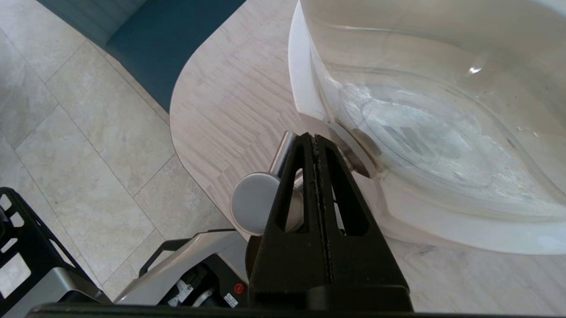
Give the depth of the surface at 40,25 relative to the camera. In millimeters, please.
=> Roughly 1773 millimeters.
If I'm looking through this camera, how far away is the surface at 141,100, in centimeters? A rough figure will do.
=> Roughly 142 centimeters.
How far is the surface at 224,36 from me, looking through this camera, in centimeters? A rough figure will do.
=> Estimated at 47 centimeters.
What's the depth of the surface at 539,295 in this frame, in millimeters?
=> Somewhere near 300 millimeters.
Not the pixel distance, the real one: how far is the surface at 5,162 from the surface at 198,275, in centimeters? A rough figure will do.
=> Just about 142 centimeters.
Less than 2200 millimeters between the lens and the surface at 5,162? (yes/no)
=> Yes.
